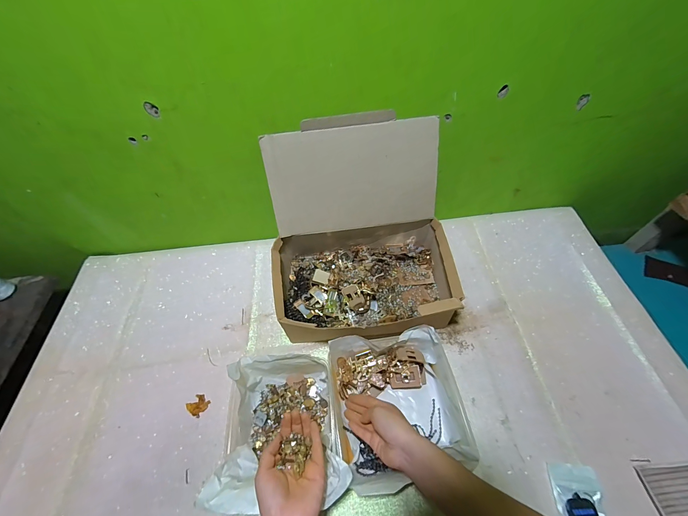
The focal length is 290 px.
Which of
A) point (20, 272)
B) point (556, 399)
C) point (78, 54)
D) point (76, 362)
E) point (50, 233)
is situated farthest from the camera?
point (20, 272)

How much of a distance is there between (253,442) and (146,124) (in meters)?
0.55

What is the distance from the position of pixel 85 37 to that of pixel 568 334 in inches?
34.88

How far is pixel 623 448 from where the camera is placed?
441mm

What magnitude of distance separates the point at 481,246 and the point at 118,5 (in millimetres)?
729

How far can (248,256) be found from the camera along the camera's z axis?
27.11 inches

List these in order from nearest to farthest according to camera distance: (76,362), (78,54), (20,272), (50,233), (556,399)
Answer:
(78,54), (556,399), (76,362), (50,233), (20,272)

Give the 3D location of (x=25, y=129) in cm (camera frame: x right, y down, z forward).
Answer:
(-50.1, -20.3, 45.5)

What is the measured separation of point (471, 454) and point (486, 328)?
24.6 centimetres

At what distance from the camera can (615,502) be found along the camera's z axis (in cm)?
40.8

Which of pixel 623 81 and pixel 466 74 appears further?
pixel 623 81

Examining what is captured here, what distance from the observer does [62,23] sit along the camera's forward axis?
0.36 m

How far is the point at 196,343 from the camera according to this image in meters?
0.58

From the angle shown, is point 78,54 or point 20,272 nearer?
point 78,54

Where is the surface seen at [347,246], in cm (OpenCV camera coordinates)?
(0.8, -2.7, 65.2)

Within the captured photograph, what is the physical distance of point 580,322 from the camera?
0.55 metres

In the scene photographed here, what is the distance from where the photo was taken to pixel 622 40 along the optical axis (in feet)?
1.51

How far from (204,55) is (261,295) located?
1.420 feet

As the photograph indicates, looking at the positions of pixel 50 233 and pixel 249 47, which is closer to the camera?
pixel 249 47

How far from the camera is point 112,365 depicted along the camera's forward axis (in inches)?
22.36

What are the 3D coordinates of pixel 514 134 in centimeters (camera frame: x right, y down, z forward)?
(32.8, -23.8, 55.6)

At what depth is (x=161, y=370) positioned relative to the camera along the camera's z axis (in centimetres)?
55.8

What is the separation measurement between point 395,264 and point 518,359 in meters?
0.29
